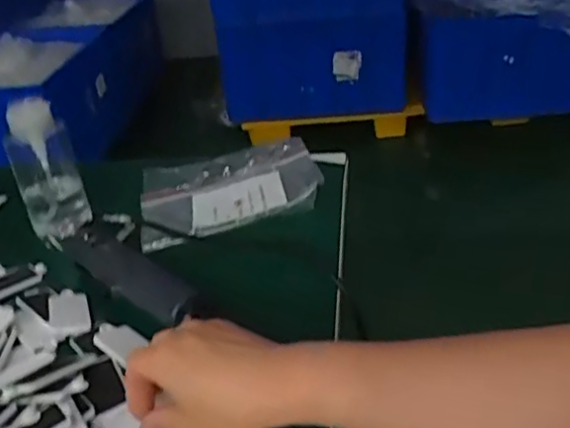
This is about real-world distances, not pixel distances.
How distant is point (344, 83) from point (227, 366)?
6.456ft

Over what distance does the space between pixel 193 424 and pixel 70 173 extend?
378mm

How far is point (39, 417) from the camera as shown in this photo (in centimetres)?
41.7

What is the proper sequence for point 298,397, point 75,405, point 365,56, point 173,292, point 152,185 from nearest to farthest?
point 298,397 → point 75,405 → point 173,292 → point 152,185 → point 365,56

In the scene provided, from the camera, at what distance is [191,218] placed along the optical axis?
0.662 metres

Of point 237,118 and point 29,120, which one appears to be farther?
point 237,118

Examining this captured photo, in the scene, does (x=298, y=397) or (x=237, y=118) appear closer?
(x=298, y=397)

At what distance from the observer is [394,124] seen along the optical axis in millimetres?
2267

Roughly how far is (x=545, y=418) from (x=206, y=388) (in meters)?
0.197

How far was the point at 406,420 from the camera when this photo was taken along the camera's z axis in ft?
1.206

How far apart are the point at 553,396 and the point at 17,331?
1.354 ft

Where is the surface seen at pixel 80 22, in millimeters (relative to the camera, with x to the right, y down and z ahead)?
(-771, -723, 2424)

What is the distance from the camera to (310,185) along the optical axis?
650 mm

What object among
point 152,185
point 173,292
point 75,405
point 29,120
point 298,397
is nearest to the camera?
point 298,397

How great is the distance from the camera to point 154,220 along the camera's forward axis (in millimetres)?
657

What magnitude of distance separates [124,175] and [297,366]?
47.6 cm

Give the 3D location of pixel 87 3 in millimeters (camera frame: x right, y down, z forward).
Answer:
(-730, -778, 2376)

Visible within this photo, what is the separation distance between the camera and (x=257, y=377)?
1.238 feet

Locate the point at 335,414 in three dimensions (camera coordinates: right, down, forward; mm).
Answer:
(29, 117, 368)

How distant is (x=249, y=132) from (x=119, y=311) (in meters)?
1.851

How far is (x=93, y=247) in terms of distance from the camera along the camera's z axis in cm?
58.2

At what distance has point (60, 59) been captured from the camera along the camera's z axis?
1.935 meters

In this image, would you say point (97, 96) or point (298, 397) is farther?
point (97, 96)
